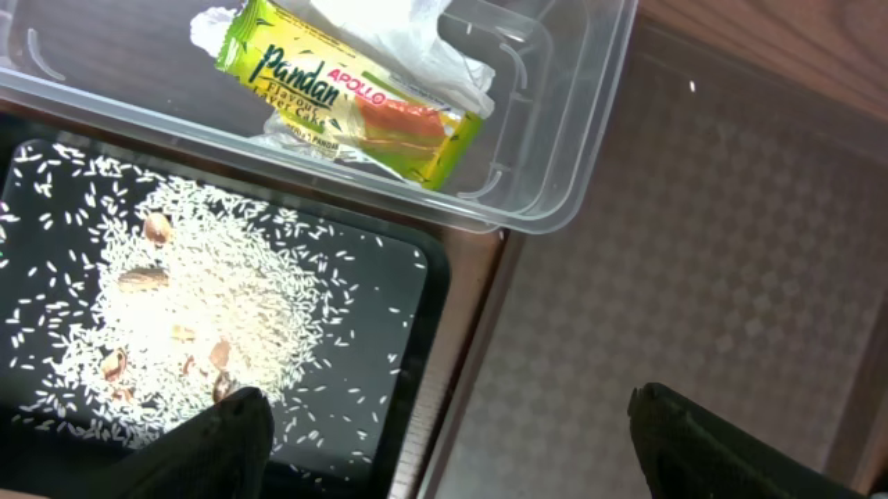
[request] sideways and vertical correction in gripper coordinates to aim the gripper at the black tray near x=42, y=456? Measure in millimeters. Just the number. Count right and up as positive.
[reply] (-242, -156)
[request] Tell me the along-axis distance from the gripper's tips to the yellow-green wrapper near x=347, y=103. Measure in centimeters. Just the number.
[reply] 18.8
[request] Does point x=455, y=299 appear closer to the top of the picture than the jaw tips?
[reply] yes
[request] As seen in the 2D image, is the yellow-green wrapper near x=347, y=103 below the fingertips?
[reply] no
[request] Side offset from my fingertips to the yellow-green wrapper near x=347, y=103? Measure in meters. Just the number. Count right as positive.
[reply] -0.055
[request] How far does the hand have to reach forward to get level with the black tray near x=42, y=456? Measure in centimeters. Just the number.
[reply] 11.4
